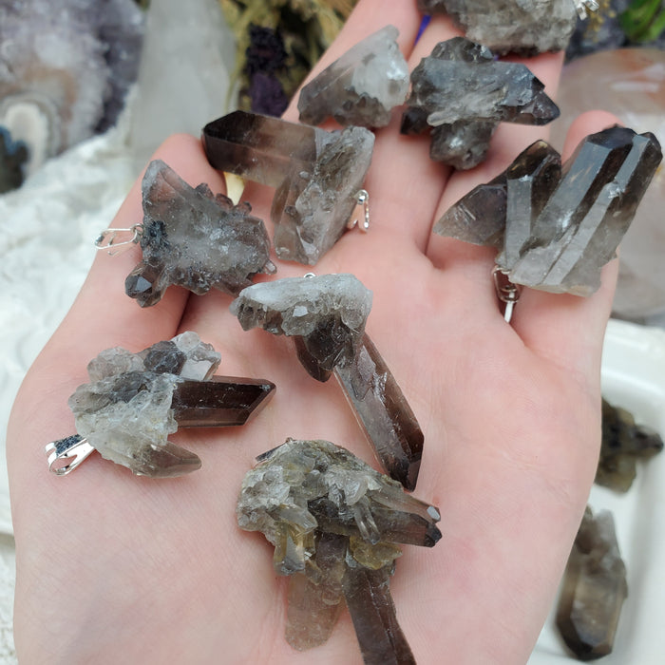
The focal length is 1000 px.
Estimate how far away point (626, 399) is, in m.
0.17
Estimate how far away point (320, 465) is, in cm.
12.4
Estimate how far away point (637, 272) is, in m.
0.19
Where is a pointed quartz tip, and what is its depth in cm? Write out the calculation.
Pixel: (359, 85)
Endpoints: (301, 122), (402, 55)
Apparent span = √((402 − 301)² + (122 − 55)²) = 121 px
Physical span ≈ 1.9 cm
Depth = focal length × physical span ÷ apparent span = 1000 × 1.9 ÷ 121 = 15.7 cm
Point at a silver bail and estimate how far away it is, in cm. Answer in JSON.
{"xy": [67, 454], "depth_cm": 11.9}
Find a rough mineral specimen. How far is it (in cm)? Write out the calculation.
Pixel: (560, 210)
Endpoints: (442, 235), (660, 159)
Apparent span = √((660 − 442)² + (235 − 159)²) = 231 px
Physical span ≈ 3.3 cm
Depth = focal length × physical span ÷ apparent span = 1000 × 3.3 ÷ 231 = 14.3 cm
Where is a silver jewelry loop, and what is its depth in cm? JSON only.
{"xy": [505, 292], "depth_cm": 14.5}
